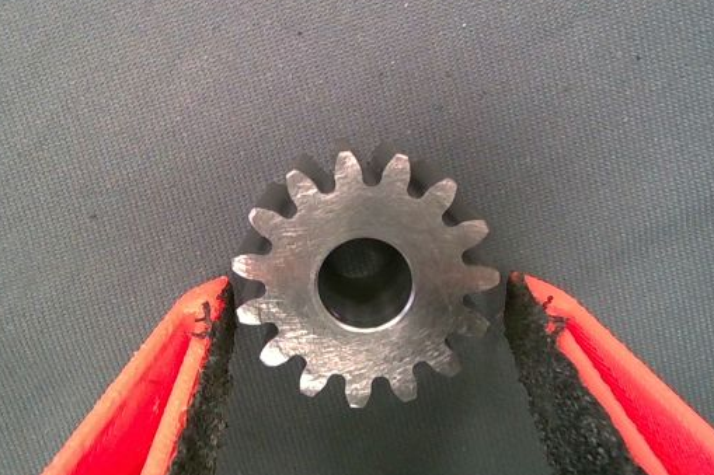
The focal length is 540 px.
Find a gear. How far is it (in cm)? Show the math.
Position in the image: (361, 324)
Opposite edges: (339, 372), (397, 154)
Span in pixels = √((397 − 339)² + (372 − 154)²) = 226 px
Physical span ≈ 3.6 cm
Depth = focal length × physical span / span in pixels = 540 × 3.6 / 226 = 8.6 cm
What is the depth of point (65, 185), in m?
0.106
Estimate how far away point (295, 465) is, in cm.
11.3
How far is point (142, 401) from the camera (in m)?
0.070
